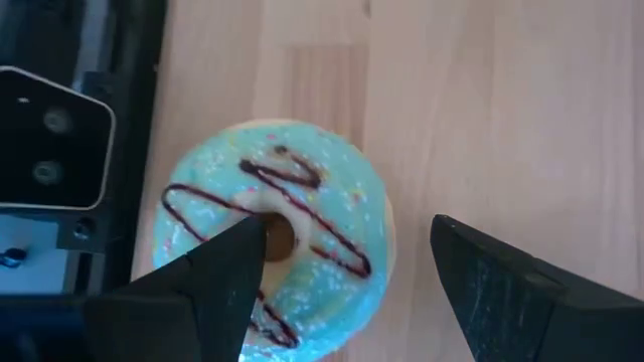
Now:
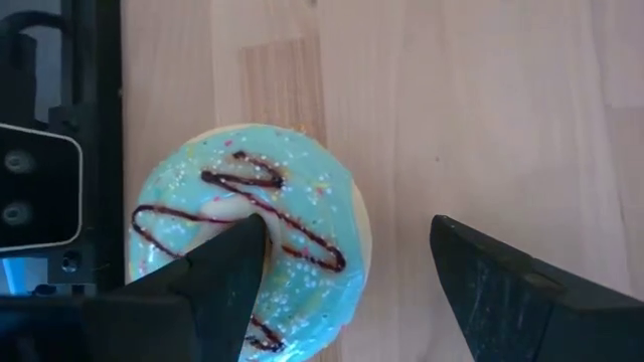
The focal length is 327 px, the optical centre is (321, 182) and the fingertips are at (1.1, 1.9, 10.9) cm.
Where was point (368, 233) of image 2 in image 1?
[394, 245]
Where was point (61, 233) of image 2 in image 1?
[83, 199]
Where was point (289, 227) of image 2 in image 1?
[320, 228]
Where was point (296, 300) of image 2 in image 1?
[317, 300]
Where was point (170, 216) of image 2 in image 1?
[203, 199]
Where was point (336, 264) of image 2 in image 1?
[362, 270]
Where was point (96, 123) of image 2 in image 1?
[130, 94]
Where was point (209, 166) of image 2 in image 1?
[249, 156]
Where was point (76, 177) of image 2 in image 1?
[106, 145]
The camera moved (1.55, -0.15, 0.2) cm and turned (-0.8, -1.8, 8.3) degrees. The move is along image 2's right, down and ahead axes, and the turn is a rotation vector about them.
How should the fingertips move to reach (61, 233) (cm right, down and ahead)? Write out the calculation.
Same point in image 1: (83, 199)
Lens distortion: small
Corrected for the turn = (83, 199) rotated by (0.8, 1.8, -8.3) degrees = (103, 227)
Parallax in x = 103 - 61 = 42 px
Pixels from centre = 103 - 321 = -218 px
Depth = (focal length * move right - pixels from centre * move ahead) / parallax = (327 * 1.55 - (-218) * 0.2) / 42 = (506.85 - (-43.6)) / 42 = 550.45 / 42 = 13.1 cm
Right of the camera = (x - centre x) * depth / focal length = (61 - 321) * 13.1 / 327 = -10.4 cm
Down from the camera = (y - centre y) * depth / focal length = (233 - 182) * 13.1 / 327 = 2.0 cm
Offset = (right, down, depth) - fingertips = (-10.4, 2.0, 13.1) - (1.1, 1.9, 10.9) = (-11.5, 0.1, 2.2) cm
Would the fingertips close on that exact spot? no
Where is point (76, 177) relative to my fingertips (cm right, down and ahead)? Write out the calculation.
Same point in image 1: (106, 145)
Lens distortion: small
Corrected for the turn = (106, 145) rotated by (0.8, 1.8, -8.3) degrees = (117, 171)
Parallax in x = 117 - 76 = 41 px
Pixels from centre = 117 - 321 = -204 px
Depth = (focal length * move right - pixels from centre * move ahead) / parallax = (327 * 1.55 - (-204) * 0.2) / 41 = (506.85 - (-40.8)) / 41 = 547.65 / 41 = 13.4 cm
Right of the camera: about -10.2 cm
Down from the camera: about -0.2 cm
Offset = (right, down, depth) - fingertips = (-10.2, -0.2, 13.4) - (1.1, 1.9, 10.9) = (-11.3, -2.1, 2.5) cm
Would the fingertips close on that exact spot? no
